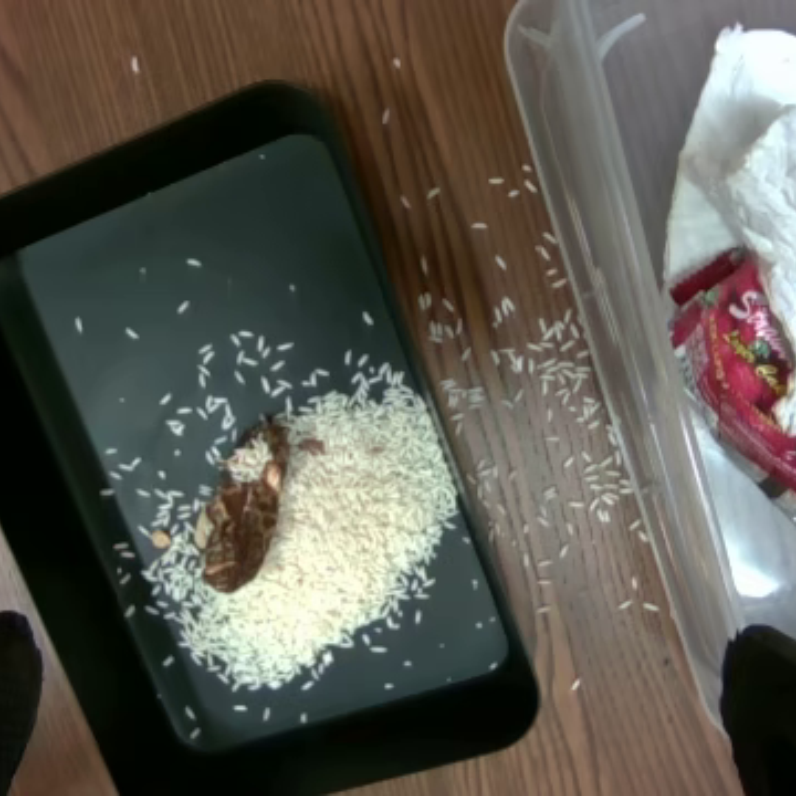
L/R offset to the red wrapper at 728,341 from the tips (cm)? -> Maybe 12.8 centimetres right.
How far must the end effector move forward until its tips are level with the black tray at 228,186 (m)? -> It's 0.237 metres.
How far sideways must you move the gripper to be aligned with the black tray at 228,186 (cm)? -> Roughly 6.6 centimetres left for the black tray at 228,186.
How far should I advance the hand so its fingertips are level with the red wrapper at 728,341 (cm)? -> 18.0 centimetres or so.
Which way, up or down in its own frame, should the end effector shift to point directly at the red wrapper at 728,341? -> In the tool frame, pointing straight at the red wrapper at 728,341 requires the gripper to move down.
